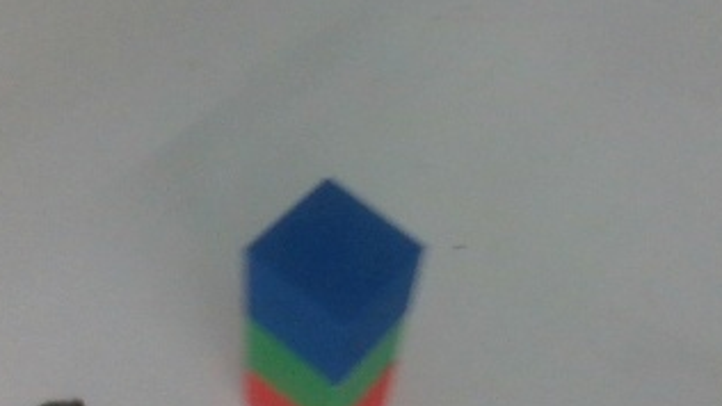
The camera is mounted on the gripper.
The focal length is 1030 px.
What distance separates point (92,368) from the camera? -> 20.9 inches
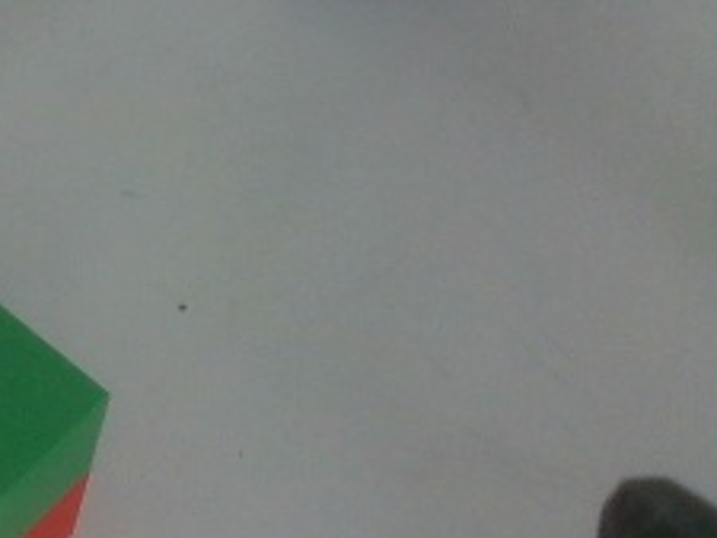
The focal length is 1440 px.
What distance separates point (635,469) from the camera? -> 23.9 inches
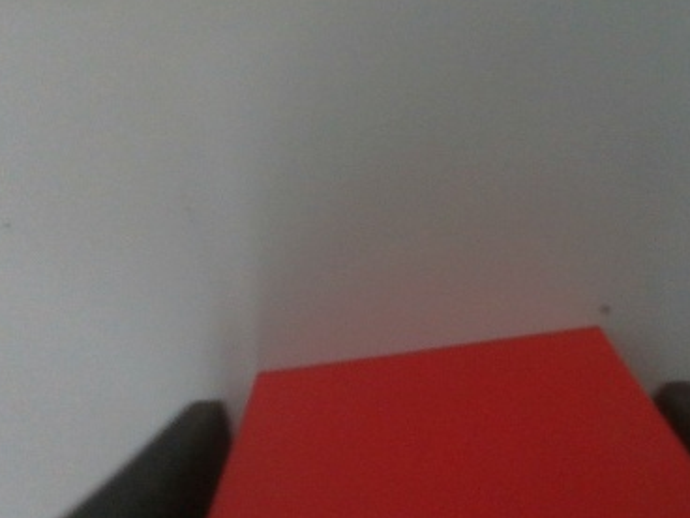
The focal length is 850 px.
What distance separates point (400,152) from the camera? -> 4.4 inches
